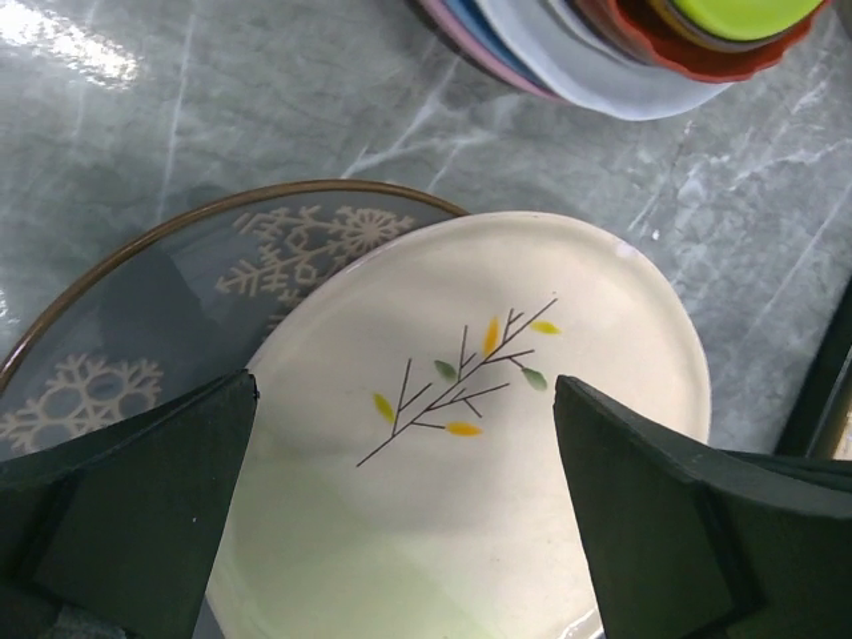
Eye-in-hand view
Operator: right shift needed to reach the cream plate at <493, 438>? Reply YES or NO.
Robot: YES
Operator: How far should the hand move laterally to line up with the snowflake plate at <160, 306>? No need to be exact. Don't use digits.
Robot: seven centimetres left
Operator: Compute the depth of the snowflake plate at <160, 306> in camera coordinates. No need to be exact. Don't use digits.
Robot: fourteen centimetres
